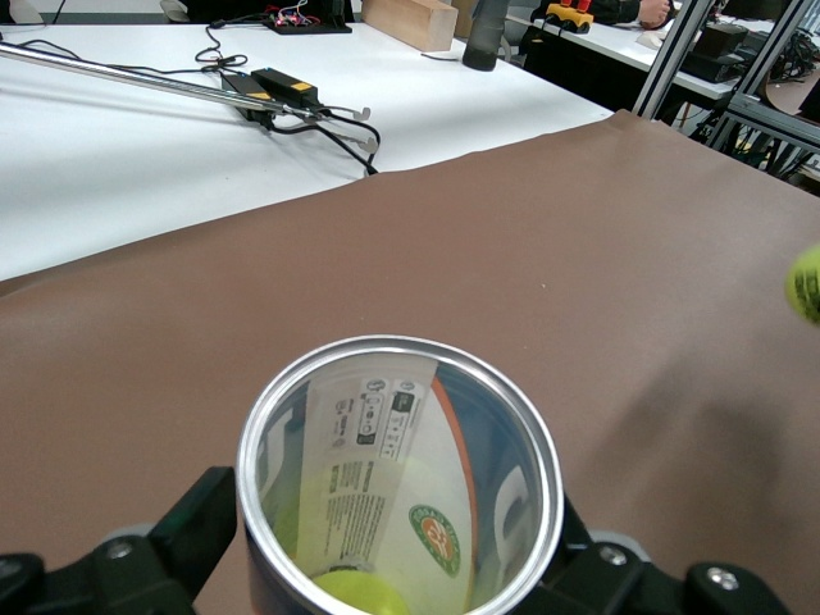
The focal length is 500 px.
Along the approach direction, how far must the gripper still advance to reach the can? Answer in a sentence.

That'd be 0.8 in.

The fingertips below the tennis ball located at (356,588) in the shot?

No.

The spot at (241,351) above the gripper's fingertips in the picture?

Yes.

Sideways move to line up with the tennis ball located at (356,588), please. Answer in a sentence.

It's 0.6 in to the left.

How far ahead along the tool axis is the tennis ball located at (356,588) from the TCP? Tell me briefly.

1.6 in.

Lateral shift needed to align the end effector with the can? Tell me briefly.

Best guess: 0.2 in to the right.

